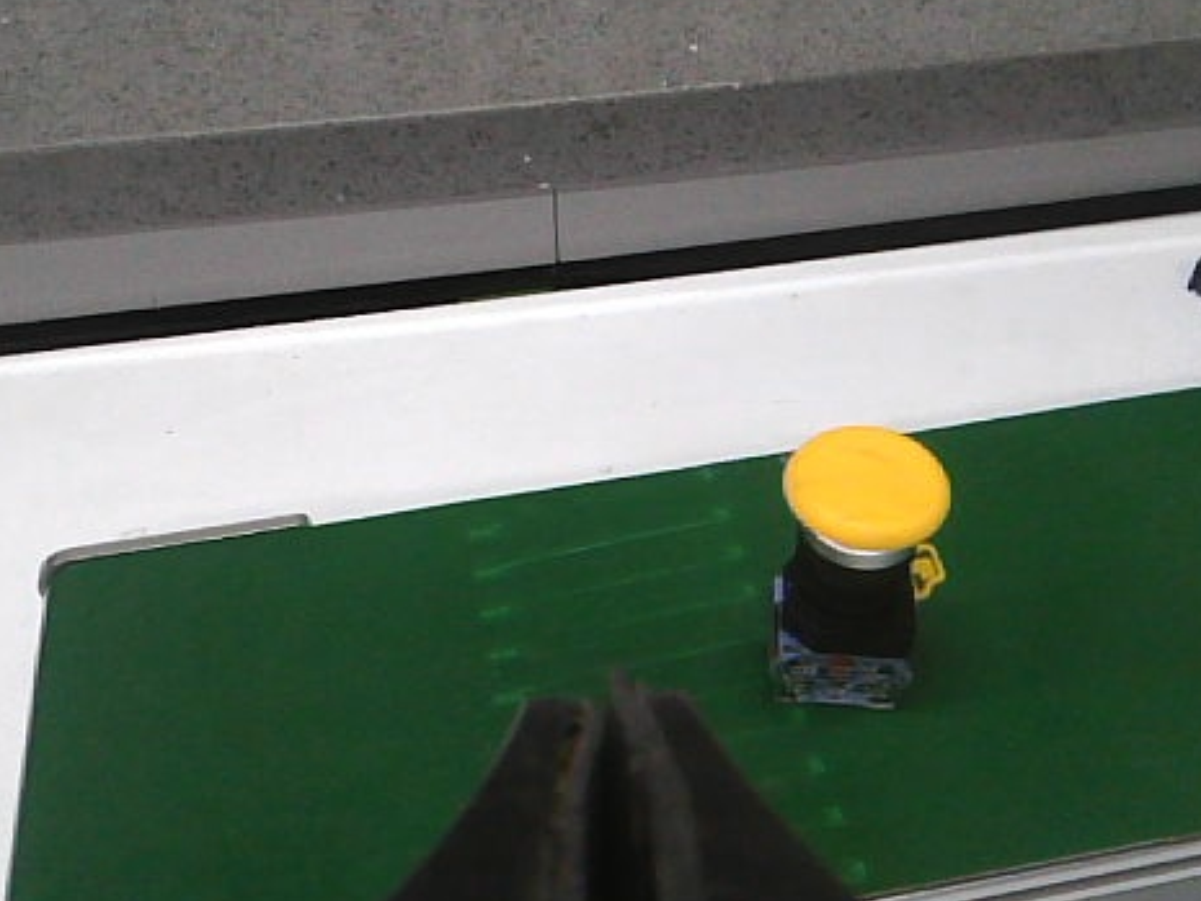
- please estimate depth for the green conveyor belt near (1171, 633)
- 13.9 inches
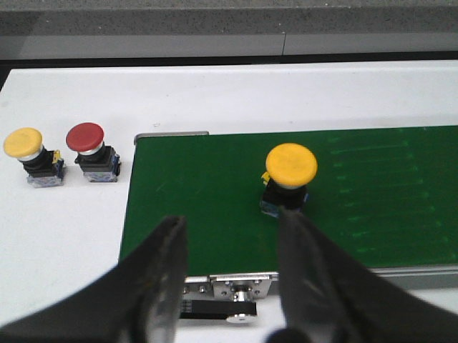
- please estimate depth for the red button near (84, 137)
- 14.4 inches
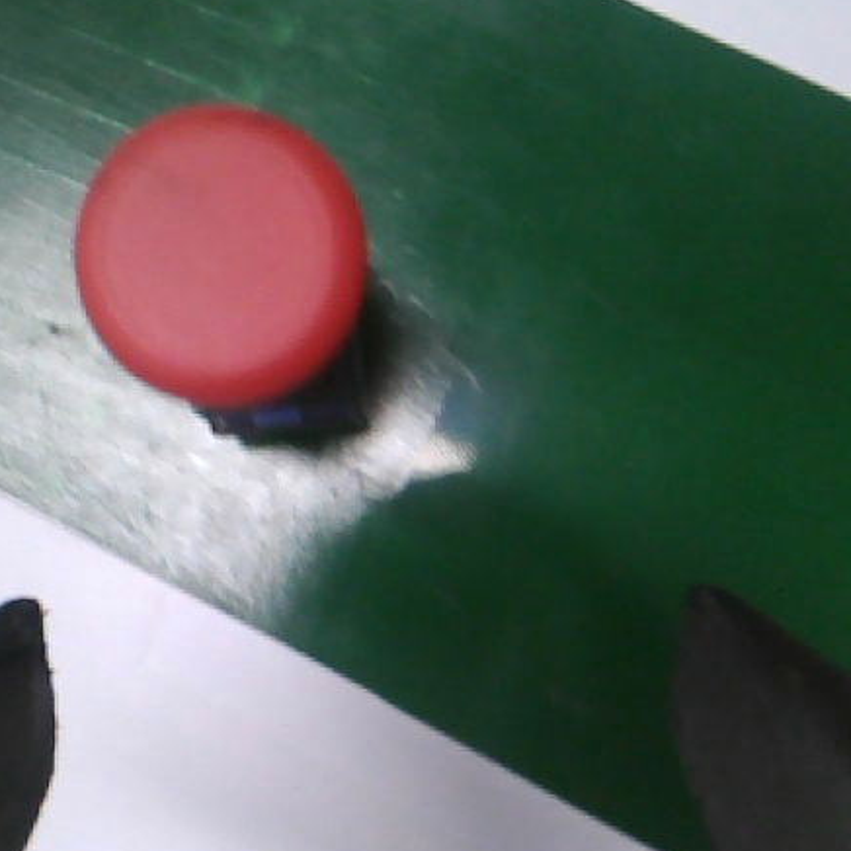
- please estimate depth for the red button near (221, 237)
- 4.6 inches
